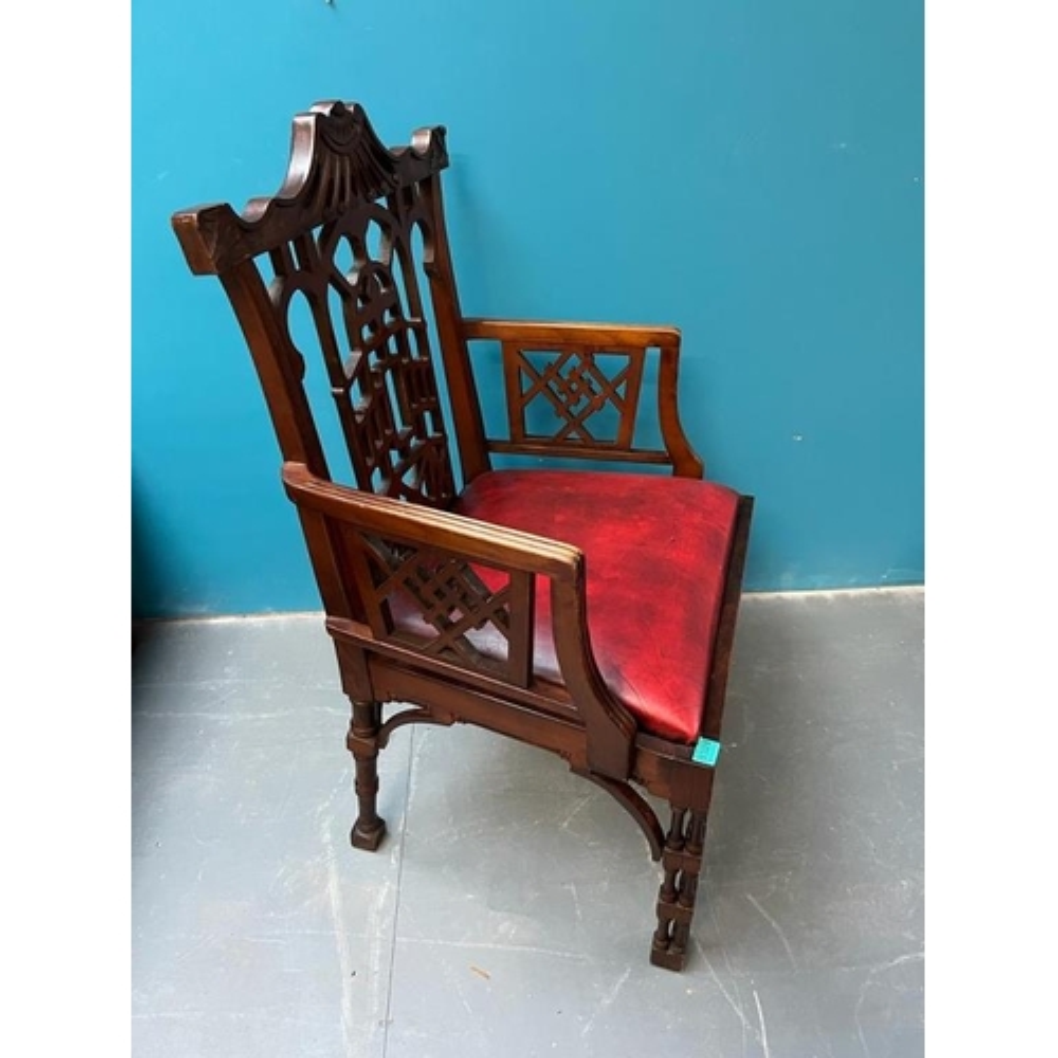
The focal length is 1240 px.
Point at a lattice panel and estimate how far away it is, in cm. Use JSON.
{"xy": [373, 343], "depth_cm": 162.4}
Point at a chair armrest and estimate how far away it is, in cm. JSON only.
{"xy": [453, 549], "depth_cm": 141.8}
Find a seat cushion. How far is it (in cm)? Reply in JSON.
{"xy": [629, 576], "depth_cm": 159.9}
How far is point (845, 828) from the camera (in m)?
1.839
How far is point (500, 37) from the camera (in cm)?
176.8
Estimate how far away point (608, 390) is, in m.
1.855
